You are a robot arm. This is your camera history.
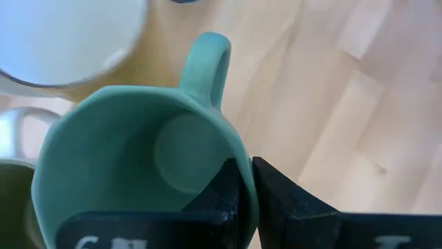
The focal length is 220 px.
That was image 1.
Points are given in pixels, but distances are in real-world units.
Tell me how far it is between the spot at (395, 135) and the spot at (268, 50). 20.7 centimetres
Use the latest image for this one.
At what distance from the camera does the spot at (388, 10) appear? 32.0 centimetres
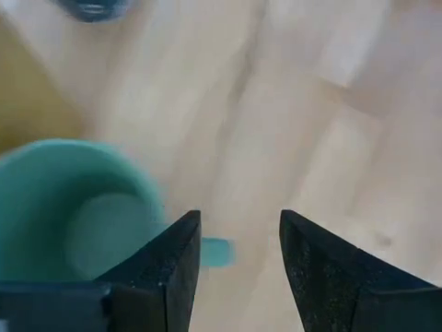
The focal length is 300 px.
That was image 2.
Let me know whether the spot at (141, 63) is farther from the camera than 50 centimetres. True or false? false
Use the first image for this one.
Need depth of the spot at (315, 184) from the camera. 27.8 centimetres
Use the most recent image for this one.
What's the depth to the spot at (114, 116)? 22.9 centimetres
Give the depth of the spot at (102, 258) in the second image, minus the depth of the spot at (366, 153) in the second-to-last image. -7.8 centimetres
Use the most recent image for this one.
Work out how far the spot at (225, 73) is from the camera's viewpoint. 24.6 centimetres
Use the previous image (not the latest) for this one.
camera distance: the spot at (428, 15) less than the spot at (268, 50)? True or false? false
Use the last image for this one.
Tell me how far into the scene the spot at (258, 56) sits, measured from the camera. 30.2 centimetres
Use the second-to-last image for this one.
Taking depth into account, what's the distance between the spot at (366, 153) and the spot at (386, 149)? 2.8 centimetres
